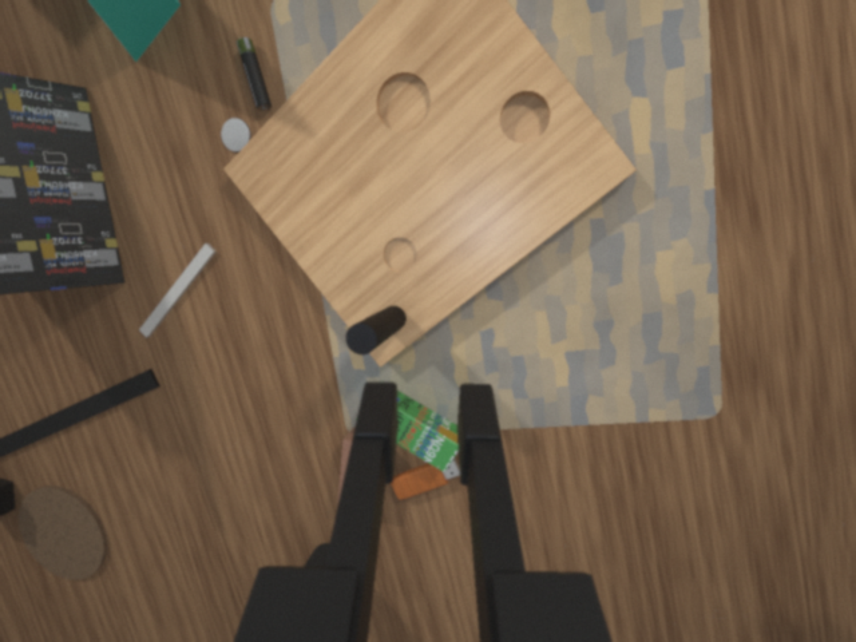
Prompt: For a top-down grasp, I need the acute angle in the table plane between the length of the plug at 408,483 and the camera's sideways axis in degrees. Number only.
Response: 27

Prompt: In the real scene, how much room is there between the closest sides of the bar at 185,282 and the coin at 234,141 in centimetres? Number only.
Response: 7.2

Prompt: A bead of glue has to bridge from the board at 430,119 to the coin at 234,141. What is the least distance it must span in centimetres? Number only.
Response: 0.7

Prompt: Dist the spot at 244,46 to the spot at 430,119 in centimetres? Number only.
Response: 13.8

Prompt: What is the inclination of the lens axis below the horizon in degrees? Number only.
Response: 75

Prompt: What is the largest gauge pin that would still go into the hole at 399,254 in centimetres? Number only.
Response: 2.3

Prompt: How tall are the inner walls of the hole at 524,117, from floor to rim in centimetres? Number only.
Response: 0.8

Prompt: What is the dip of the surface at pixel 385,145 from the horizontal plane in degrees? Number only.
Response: 0

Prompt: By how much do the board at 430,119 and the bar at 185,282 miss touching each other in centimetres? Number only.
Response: 5.3

